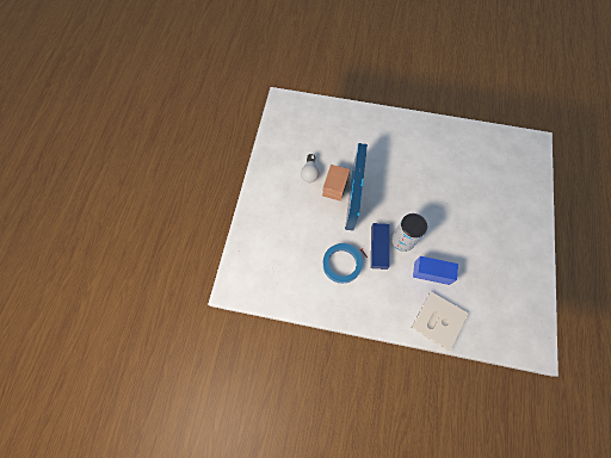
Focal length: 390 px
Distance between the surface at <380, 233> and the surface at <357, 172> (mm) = 179 millimetres
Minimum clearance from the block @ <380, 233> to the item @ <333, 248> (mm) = 25 millimetres
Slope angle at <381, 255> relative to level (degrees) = 0°
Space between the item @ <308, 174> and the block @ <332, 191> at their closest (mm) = 25 millimetres
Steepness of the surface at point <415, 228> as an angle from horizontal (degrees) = 1°
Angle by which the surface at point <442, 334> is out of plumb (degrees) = 90°
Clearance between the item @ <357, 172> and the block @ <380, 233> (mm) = 48 millimetres
